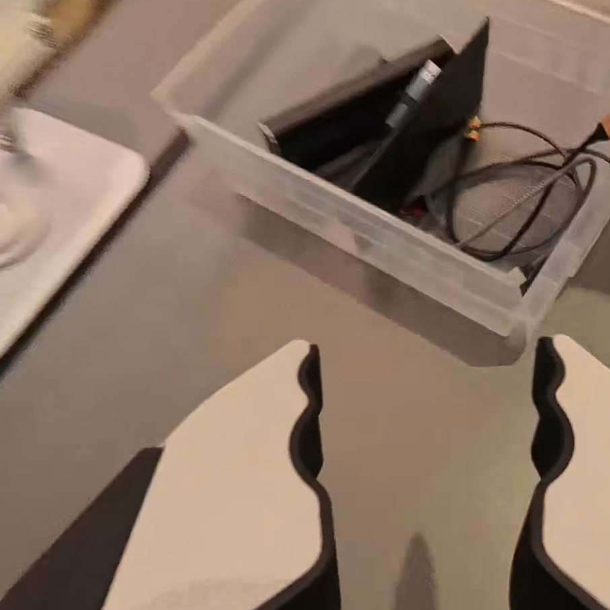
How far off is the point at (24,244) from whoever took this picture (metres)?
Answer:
0.520
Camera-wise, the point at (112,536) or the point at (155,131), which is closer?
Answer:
point at (112,536)
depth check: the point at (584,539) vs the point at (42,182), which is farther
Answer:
point at (42,182)
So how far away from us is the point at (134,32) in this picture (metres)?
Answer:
0.631
